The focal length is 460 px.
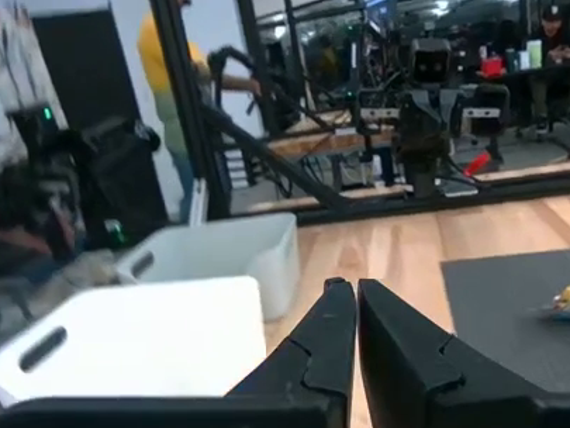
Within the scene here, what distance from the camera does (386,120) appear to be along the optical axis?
1.887 feet

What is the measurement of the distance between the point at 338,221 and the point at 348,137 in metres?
1.002

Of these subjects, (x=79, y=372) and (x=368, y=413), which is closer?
(x=368, y=413)

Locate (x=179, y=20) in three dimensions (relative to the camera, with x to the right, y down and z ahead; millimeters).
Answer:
(-165, -306, 746)

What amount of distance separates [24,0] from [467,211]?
335.6 cm

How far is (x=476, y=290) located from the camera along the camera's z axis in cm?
47.0

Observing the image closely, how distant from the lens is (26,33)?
2969 millimetres

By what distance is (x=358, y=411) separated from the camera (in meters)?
0.343

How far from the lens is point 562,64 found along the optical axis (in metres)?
3.798

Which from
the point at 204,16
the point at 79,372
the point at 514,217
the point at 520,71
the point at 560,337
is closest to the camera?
the point at 560,337

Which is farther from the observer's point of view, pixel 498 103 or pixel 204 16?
pixel 204 16

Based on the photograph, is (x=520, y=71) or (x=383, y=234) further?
(x=520, y=71)

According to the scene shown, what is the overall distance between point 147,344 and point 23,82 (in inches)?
117.33

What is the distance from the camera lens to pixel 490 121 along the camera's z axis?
554 millimetres

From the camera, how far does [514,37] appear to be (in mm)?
4287

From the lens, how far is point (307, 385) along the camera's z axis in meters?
0.060

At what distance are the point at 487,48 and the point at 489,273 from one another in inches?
170.29

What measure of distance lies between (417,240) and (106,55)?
304.0 centimetres

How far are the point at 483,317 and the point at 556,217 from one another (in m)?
0.280

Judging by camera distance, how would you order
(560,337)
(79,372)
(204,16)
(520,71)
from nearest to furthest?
1. (560,337)
2. (79,372)
3. (204,16)
4. (520,71)

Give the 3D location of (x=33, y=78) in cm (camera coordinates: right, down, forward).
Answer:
(-154.5, -83.6, 295.4)

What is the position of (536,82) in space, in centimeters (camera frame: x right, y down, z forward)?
(230.5, -120.4, 404.9)

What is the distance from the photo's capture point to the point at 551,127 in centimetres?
441.7
